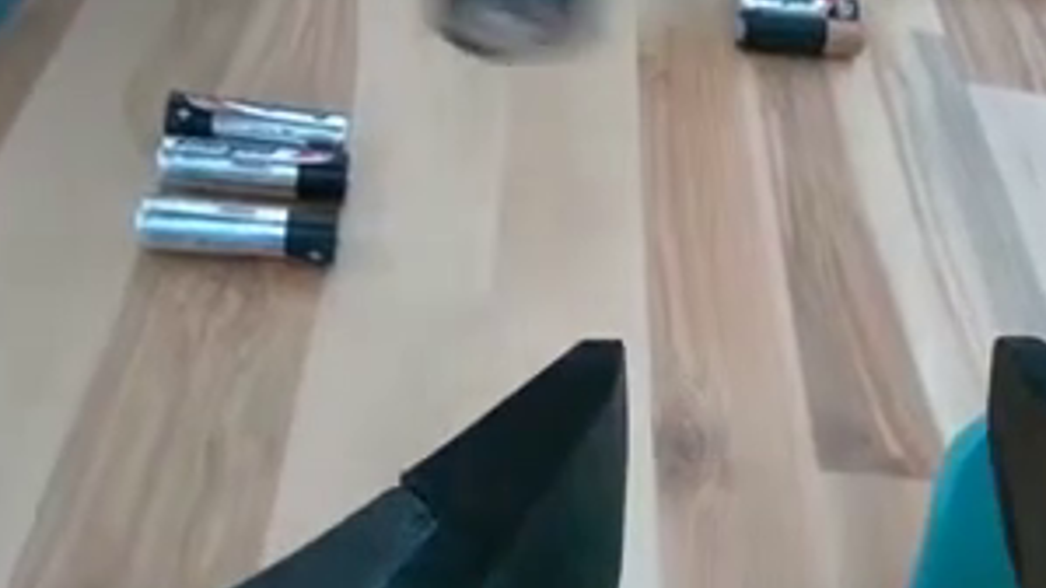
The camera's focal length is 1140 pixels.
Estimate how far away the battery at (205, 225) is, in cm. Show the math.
True span ≈ 4.8 cm
Opposite edges: (137, 221), (332, 235)
Apparent span = √((332 − 137)² + (235 − 221)²) = 196 px
Depth = focal length × true span ÷ apparent span = 1140 × 4.8 ÷ 196 = 27.9 cm
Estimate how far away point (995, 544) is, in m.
0.237
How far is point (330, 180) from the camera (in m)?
0.310
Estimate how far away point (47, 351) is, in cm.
26.4
